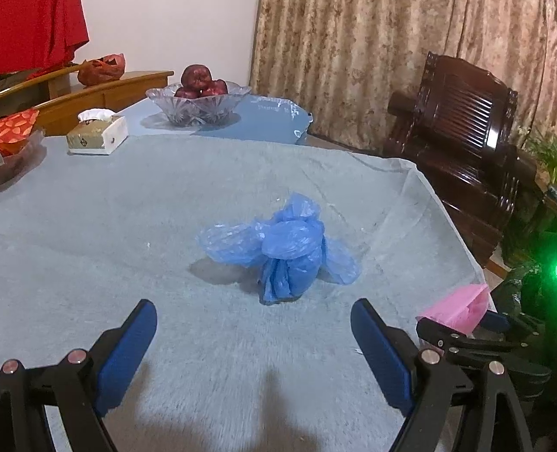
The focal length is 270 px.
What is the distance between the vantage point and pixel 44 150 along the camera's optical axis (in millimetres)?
438

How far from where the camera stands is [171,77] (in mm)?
1623

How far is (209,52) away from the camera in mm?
1782

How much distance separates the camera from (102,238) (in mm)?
256

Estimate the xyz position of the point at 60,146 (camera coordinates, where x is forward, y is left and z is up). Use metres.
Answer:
(0.458, 0.516, 0.199)

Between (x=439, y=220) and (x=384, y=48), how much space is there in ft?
6.434

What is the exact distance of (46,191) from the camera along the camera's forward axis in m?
0.314

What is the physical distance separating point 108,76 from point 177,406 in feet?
4.608

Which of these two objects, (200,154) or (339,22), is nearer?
(200,154)

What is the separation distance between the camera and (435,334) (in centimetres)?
16.3

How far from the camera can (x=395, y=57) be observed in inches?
62.60

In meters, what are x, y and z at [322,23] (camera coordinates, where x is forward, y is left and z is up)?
(1.717, -0.413, 1.688)

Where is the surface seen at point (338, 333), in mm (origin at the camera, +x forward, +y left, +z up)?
(207, -52, -90)

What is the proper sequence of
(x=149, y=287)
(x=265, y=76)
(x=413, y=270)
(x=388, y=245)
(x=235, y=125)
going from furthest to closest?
(x=265, y=76) → (x=235, y=125) → (x=388, y=245) → (x=413, y=270) → (x=149, y=287)

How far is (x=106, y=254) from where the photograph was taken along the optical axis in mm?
240

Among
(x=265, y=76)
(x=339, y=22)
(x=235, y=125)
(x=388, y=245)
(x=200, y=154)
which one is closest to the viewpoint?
(x=388, y=245)

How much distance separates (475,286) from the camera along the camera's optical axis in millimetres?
215

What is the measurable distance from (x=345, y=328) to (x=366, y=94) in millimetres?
2134

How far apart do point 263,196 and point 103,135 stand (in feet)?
1.125

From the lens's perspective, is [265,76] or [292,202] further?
[265,76]

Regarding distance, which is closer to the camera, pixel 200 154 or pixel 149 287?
pixel 149 287

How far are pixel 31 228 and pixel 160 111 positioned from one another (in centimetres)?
58.1

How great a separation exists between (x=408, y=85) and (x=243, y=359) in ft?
6.938
